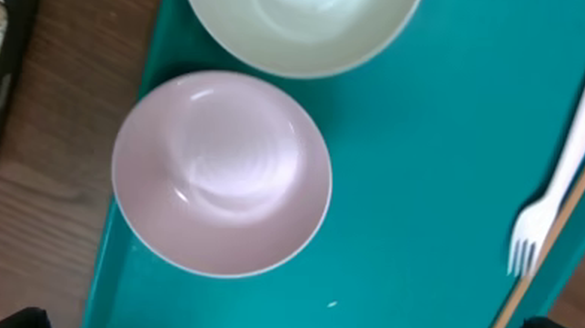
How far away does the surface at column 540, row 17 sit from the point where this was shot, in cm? 28.3 cm
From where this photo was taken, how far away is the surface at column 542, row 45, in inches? 11.3 in
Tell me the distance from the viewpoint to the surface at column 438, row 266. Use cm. 33.8 cm
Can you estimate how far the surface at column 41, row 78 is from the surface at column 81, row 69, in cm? 2.6 cm
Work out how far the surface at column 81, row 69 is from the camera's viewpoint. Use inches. 11.4 in
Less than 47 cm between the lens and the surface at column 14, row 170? Yes
